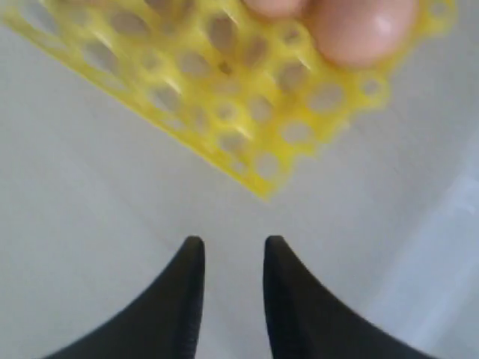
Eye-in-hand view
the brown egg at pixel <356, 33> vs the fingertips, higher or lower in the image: higher
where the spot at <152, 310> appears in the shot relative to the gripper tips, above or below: below
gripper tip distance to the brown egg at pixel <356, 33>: 109 mm
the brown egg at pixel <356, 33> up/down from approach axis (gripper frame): up 69 mm
